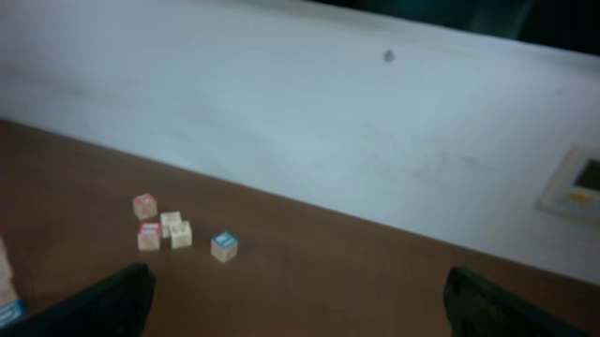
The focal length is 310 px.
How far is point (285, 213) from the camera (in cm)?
64.0
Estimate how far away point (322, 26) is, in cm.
52.9
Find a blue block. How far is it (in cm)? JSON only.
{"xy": [223, 245], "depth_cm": 48.0}
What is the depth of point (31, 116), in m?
0.771
